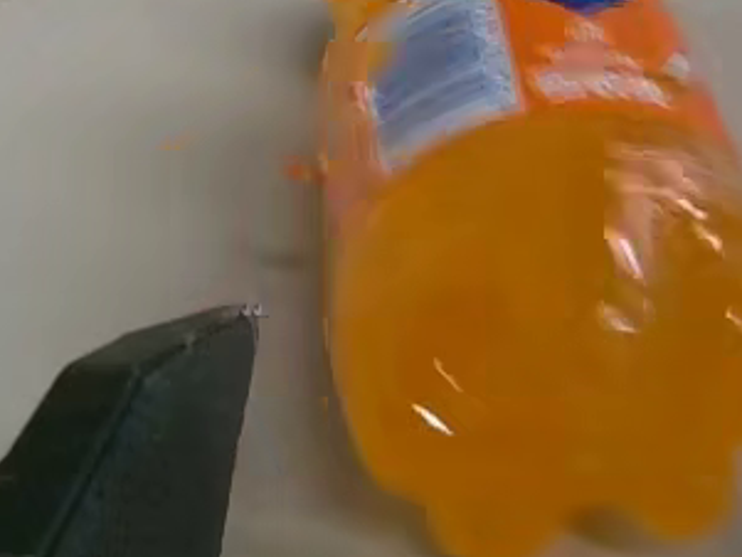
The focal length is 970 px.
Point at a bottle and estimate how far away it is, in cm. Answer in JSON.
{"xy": [548, 205], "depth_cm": 10.9}
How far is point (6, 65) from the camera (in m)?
0.19
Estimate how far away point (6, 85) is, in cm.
18.9
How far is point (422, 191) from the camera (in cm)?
11.4
